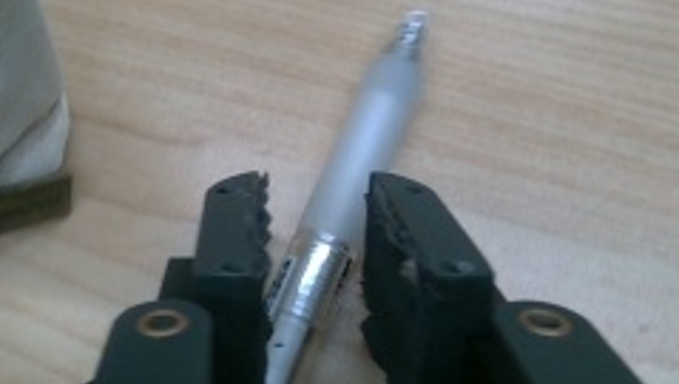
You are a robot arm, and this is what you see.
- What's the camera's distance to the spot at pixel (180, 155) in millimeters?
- 121 mm
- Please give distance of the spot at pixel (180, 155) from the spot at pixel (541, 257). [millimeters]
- 71 mm
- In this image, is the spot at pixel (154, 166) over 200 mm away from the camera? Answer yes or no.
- no
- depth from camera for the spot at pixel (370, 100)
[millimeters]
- 124 mm
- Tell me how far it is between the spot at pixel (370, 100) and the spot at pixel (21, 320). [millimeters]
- 78 mm
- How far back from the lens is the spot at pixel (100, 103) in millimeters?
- 124 mm
